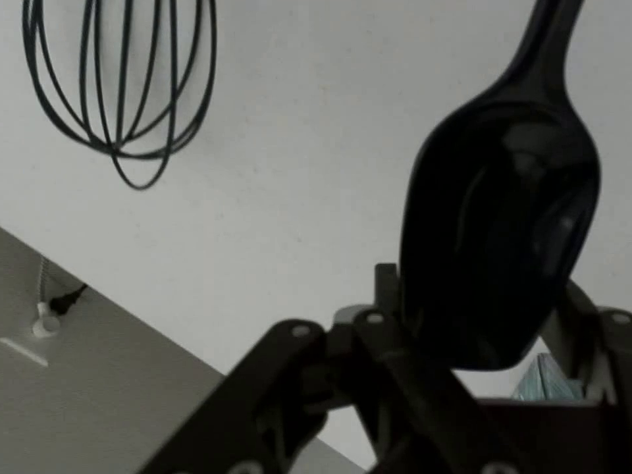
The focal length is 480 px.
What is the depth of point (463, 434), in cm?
7.7
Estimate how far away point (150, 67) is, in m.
0.198
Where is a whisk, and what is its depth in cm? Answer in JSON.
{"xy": [108, 143], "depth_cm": 22.0}
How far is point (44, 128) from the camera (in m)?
0.221
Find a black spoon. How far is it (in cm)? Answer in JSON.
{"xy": [503, 186], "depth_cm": 12.4}
